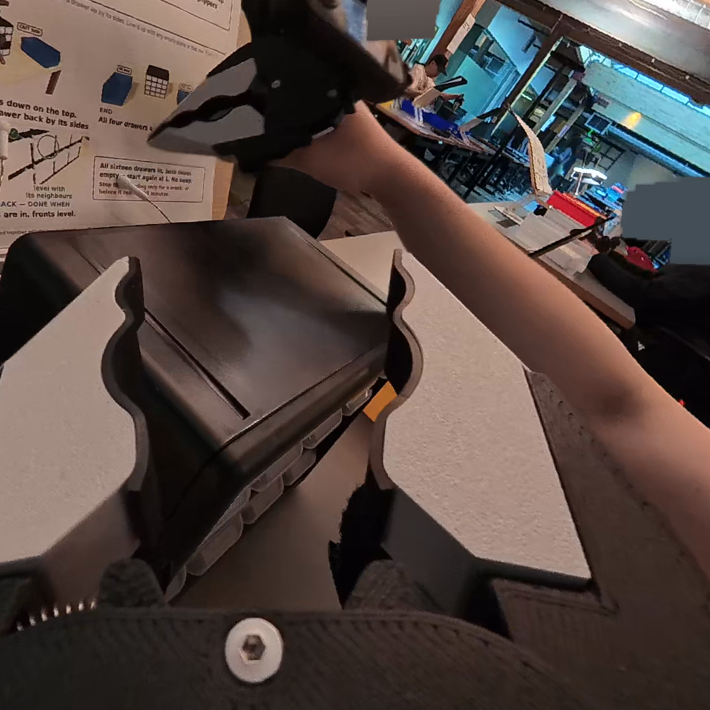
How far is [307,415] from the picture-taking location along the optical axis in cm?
25.1

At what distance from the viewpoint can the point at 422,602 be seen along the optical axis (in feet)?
0.252

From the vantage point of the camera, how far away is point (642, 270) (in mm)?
2261

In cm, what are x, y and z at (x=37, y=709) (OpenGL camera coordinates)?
(-3.0, -3.2, -4.6)

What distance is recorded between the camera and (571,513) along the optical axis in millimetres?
76

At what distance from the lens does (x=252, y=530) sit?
0.443 m

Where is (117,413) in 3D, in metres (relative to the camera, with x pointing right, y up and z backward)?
(-0.040, -0.009, -0.078)

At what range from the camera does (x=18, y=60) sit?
26.2 centimetres

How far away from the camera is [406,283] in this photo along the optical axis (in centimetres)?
11.9

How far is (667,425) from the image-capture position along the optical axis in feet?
1.369

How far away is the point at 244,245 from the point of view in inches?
13.47

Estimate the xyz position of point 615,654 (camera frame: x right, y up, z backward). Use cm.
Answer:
(2.6, -3.1, -6.3)
